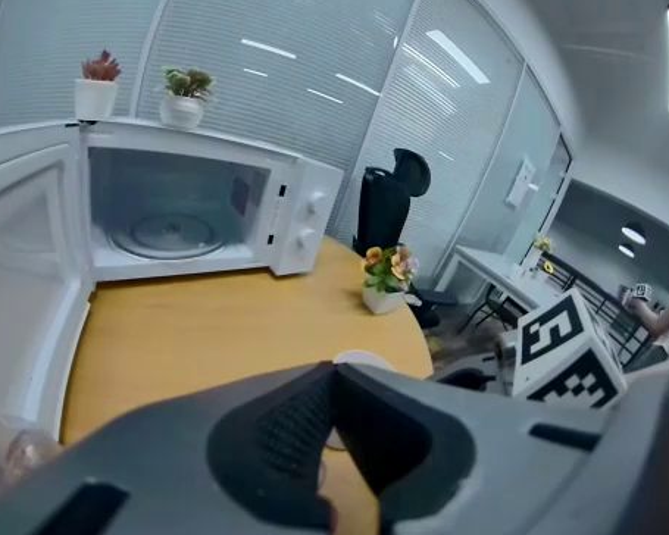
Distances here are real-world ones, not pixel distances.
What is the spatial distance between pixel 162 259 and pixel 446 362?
1.801 m

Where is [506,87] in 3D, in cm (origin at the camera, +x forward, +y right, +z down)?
(110.6, 130.6, -134.2)

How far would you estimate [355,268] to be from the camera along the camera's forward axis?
0.658 metres

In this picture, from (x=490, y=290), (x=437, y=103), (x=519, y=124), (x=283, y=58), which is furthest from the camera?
(x=490, y=290)

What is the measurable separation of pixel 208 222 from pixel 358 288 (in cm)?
40.7

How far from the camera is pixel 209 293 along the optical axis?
36.9 centimetres

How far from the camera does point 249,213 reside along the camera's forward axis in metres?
0.434

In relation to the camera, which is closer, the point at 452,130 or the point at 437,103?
the point at 437,103

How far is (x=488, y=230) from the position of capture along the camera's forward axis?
1861mm

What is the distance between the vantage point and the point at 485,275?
1.231 meters

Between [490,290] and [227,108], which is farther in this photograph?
[490,290]

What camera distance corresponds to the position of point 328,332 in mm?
393

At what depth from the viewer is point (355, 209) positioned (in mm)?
1240

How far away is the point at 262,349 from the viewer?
316 millimetres

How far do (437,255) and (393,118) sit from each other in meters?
1.133

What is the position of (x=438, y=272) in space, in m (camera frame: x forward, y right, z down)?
(1.864, 0.928, 0.053)

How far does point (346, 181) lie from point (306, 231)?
0.806 metres

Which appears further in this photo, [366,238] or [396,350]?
[366,238]

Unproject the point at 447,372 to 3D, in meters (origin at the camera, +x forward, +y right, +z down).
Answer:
(0.217, 0.123, 0.117)

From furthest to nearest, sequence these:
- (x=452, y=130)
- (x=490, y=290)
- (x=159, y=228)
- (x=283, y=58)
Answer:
(x=490, y=290) > (x=452, y=130) > (x=283, y=58) > (x=159, y=228)

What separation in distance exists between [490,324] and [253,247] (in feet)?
9.154

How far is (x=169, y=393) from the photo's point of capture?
0.679 feet

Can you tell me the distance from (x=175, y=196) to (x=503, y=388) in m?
0.699
